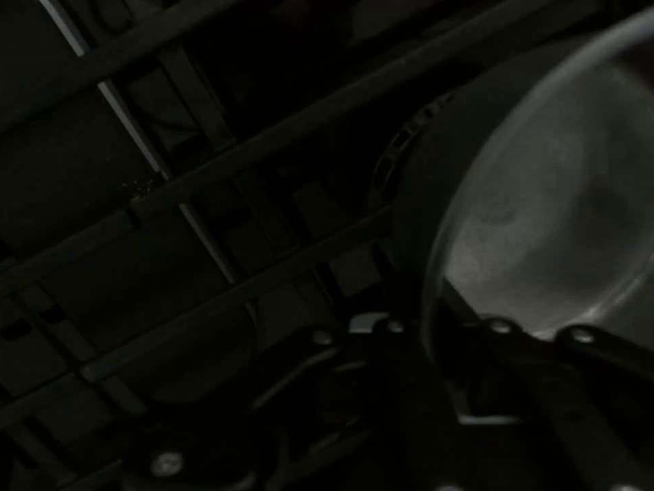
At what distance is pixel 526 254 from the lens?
0.215m

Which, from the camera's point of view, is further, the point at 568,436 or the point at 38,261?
the point at 38,261

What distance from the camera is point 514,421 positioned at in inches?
3.74

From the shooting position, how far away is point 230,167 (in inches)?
7.58

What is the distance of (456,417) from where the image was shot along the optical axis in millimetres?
89

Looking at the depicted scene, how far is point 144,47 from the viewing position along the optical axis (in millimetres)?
172

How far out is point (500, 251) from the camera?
214mm

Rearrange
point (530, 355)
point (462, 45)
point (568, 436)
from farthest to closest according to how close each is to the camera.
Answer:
point (462, 45), point (530, 355), point (568, 436)

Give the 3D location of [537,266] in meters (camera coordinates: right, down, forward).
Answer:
(0.091, 0.009, 0.217)

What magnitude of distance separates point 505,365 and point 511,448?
1.9 centimetres

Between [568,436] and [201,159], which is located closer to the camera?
[568,436]

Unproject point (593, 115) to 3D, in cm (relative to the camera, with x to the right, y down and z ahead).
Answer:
(10.3, -5.0, 19.3)

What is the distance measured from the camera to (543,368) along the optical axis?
0.333 ft

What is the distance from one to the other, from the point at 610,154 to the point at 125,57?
0.187 m

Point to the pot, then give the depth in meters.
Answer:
(515, 232), 0.212 meters

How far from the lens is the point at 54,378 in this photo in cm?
22.3

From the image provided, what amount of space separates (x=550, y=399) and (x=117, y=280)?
0.653 feet
